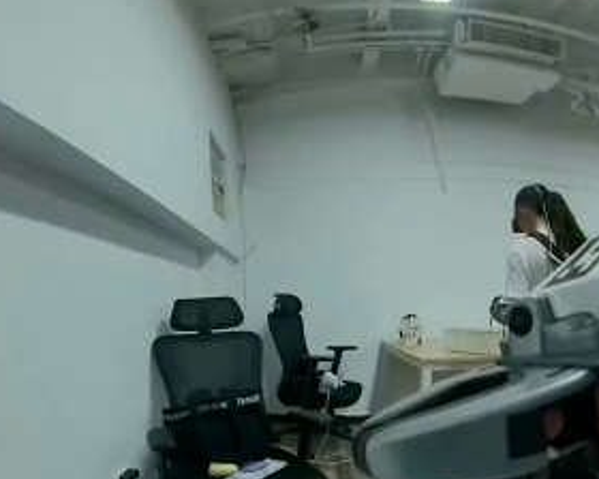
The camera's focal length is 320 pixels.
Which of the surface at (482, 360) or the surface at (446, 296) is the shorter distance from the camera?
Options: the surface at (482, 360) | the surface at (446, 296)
the surface at (482, 360)
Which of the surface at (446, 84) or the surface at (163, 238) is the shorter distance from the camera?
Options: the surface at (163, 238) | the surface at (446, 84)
the surface at (163, 238)
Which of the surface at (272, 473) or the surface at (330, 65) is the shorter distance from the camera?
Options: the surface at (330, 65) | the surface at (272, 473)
the surface at (272, 473)
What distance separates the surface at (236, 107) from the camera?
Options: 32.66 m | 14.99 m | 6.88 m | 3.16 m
3.16 m
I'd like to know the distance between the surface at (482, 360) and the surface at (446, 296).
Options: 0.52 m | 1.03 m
1.03 m
